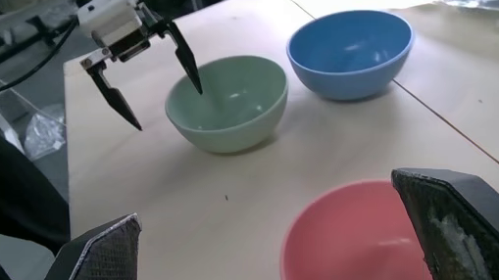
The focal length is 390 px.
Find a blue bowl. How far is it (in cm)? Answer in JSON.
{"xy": [346, 55], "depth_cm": 47.2}
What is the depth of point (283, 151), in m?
0.392
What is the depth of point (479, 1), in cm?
44.6
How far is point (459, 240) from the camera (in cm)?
7.3
